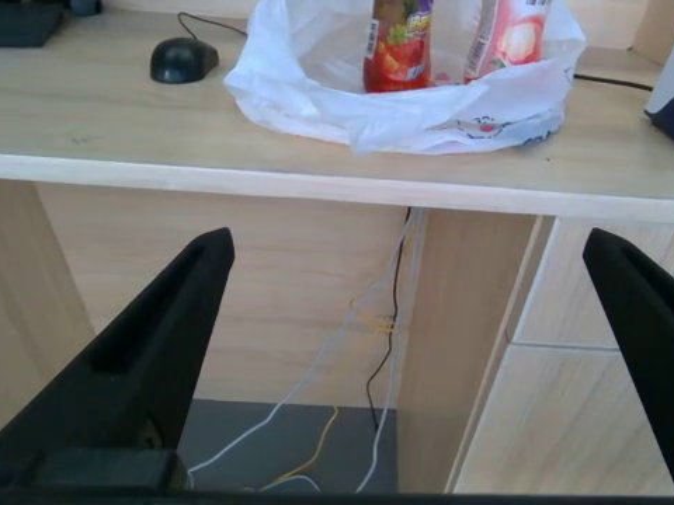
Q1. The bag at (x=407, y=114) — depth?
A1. 27.4 cm.

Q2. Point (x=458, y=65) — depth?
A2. 44.5 cm.

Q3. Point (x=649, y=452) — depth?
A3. 47.4 cm.

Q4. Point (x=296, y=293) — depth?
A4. 98.3 cm.

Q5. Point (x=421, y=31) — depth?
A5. 39.8 cm.

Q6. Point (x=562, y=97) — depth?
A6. 38.3 cm.

